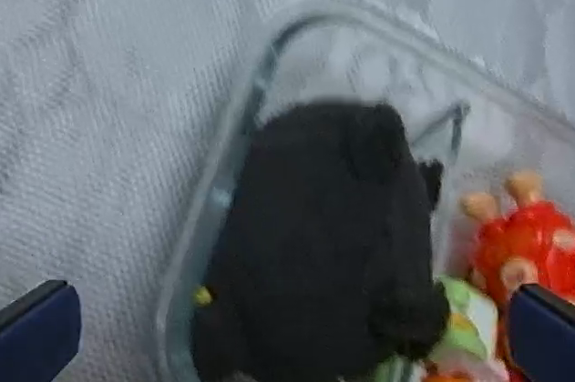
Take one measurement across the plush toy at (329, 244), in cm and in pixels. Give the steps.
Physical size ≈ 6.2 cm
Edges: (213, 252), (429, 239)
Apparent size = sqrt((429 - 213)^2 + (252 - 239)^2) = 216 px
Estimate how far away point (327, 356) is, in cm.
17.7
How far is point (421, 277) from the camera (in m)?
0.186
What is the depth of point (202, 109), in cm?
24.0
